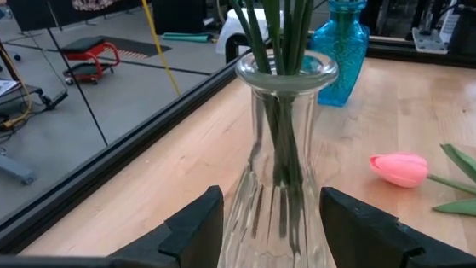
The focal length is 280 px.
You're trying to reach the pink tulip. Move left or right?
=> right
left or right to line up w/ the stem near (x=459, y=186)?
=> right
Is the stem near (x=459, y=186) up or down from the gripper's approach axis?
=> down
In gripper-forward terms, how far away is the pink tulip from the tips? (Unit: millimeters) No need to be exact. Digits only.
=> 123
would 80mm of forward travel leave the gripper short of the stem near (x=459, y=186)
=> Yes
